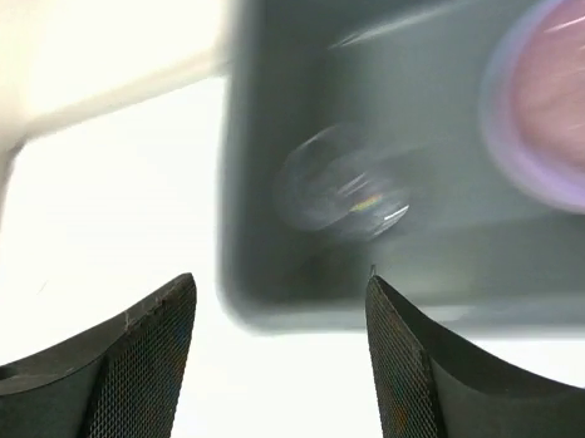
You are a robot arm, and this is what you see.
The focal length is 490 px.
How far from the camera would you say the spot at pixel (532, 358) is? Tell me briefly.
Looks like 37.8 centimeters.
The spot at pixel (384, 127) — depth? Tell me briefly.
Somewhere near 49.8 centimeters.
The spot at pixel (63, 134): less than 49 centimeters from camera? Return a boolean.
false
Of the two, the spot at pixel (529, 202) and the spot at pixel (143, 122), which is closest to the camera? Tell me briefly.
The spot at pixel (529, 202) is nearer.
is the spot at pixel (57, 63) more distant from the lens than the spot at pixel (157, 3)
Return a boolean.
true
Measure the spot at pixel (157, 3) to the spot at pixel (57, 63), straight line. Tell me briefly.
Roughly 21.6 centimeters in a straight line.
